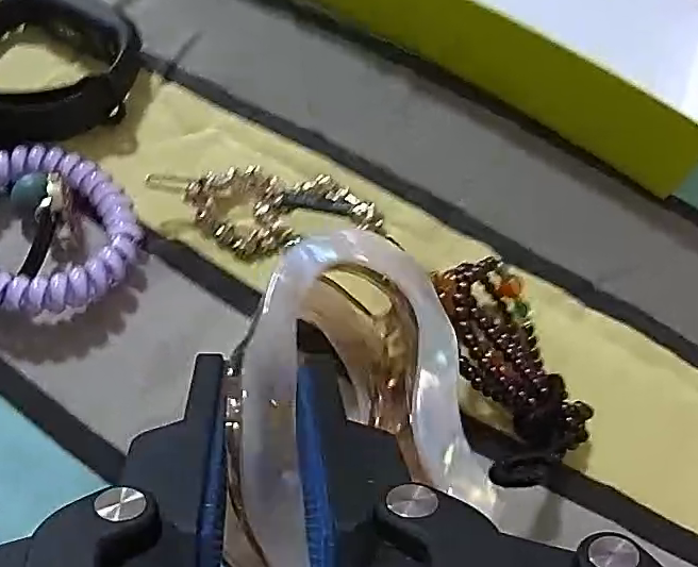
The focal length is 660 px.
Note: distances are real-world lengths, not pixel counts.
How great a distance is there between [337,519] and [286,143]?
125 mm

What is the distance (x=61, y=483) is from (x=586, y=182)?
0.17m

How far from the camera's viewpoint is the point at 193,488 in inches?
3.22

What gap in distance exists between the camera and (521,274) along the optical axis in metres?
0.17

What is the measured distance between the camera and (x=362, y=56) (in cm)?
20.3

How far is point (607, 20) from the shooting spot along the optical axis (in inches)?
9.23

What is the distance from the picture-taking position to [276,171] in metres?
0.18

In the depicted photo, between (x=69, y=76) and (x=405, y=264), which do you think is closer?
(x=405, y=264)

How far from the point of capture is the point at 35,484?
0.13 metres

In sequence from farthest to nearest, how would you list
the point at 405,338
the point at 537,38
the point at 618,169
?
the point at 618,169 > the point at 537,38 > the point at 405,338

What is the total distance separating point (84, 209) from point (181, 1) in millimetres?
90

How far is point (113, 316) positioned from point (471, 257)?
0.09m

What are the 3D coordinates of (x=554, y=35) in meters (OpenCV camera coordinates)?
(0.079, -0.089, 0.223)

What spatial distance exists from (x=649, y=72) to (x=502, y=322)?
136 mm

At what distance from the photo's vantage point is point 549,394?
146 millimetres

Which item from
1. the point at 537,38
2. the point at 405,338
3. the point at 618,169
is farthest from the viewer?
the point at 618,169

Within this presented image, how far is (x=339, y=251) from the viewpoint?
0.14 m

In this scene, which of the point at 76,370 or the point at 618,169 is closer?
the point at 76,370

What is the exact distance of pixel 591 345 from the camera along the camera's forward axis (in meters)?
0.17

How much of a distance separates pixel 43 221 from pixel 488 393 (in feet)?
0.38

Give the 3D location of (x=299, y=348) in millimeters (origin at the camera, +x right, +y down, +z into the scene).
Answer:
(-10, 13, 129)

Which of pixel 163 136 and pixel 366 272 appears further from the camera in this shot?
pixel 163 136

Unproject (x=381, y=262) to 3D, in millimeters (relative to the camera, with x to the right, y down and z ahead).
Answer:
(7, -4, 136)
